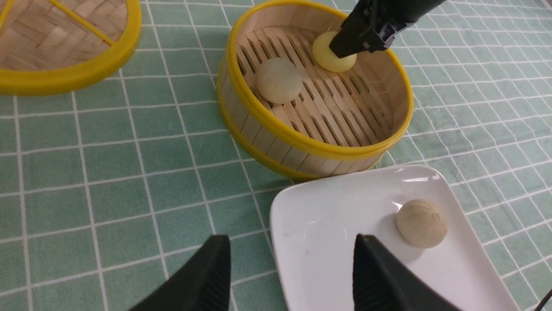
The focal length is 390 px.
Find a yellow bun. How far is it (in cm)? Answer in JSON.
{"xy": [334, 64], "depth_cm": 47.9}
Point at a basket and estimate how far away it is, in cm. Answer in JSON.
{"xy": [324, 135], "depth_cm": 43.6}
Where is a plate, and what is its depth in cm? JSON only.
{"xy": [330, 208], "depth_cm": 41.1}
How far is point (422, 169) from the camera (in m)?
0.471
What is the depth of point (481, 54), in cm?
70.9
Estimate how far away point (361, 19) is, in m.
0.395
